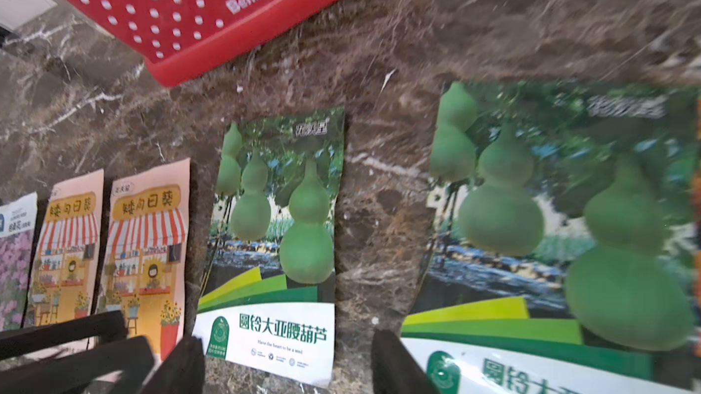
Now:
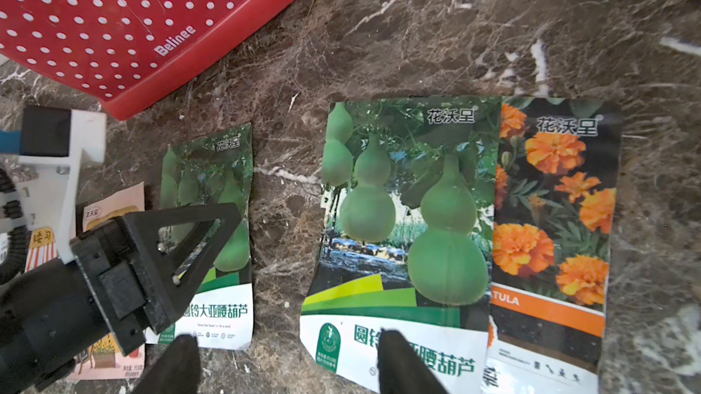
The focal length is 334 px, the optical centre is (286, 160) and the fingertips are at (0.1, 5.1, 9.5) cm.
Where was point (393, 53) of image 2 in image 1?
[528, 30]
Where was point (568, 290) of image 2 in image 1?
out of view
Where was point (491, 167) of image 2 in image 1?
[688, 175]
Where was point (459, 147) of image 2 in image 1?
[639, 146]
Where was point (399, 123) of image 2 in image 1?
[546, 112]
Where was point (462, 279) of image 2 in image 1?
[654, 317]
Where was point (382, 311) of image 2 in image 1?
[527, 346]
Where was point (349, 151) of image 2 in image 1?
[472, 141]
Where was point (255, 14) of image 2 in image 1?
out of view
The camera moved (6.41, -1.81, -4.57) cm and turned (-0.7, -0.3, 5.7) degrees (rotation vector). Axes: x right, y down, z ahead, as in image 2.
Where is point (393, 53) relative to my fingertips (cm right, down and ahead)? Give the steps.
Same point in image 1: (528, 30)
Lens distortion: small
With the camera's turn undone = (528, 30) rotated by (0.7, 0.3, -5.7) degrees = (518, 1)
Parallax in x = 518 - 393 = 125 px
Pixels from centre = 518 - 286 = 232 px
Depth = (focal length × move right - pixels from centre × move ahead) / parallax = (334 × 6.41 - 232 × (-4.57)) / 125 = (2140.94 - (-1060.24)) / 125 = 3201.18 / 125 = 25.6 cm
Right of the camera ≈ 8.2 cm
Down from the camera ≈ -7.6 cm
From the fingertips = (right, down, depth) - fingertips = (8.2, -7.6, 25.6) - (0.1, 5.1, 9.5) = (8.1, -12.7, 16.1) cm
Between the fingers? no
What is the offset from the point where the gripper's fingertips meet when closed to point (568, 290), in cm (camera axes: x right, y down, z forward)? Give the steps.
Same point in image 1: out of view, so can't triangulate
Estimated depth ≈ 17.3 cm
Right of the camera ≈ 14.7 cm
Down from the camera ≈ 6.3 cm
From the fingertips = (right, down, depth) - fingertips = (14.7, 6.3, 17.3) - (0.1, 5.1, 9.5) = (14.6, 1.2, 7.8) cm
Between the fingers? no
